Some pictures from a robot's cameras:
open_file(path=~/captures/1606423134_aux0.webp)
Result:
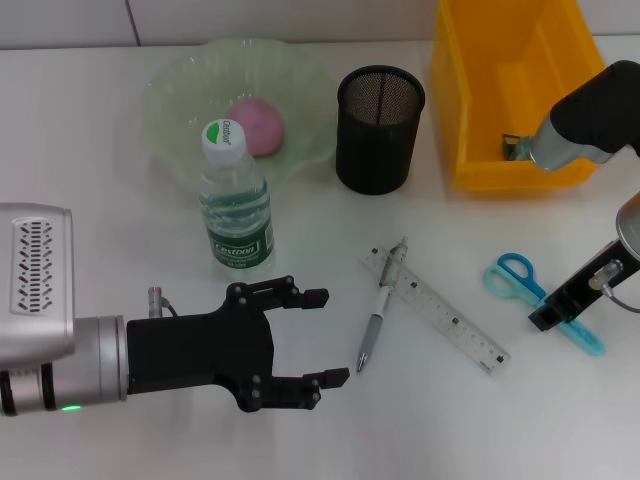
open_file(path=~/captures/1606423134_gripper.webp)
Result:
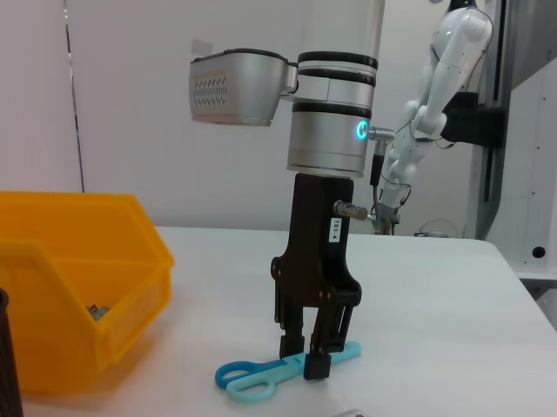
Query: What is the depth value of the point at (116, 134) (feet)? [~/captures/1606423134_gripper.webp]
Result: 2.7 feet
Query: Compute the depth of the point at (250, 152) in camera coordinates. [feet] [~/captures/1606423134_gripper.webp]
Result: 2.6 feet
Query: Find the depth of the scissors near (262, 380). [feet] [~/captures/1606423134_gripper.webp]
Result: 1.3 feet
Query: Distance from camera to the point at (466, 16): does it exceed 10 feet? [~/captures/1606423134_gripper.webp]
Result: No
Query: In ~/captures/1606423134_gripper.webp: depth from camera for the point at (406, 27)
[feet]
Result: 8.0 feet
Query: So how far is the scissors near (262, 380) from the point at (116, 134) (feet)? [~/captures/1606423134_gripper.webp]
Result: 1.8 feet
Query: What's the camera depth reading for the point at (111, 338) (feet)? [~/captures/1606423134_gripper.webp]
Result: 1.2 feet
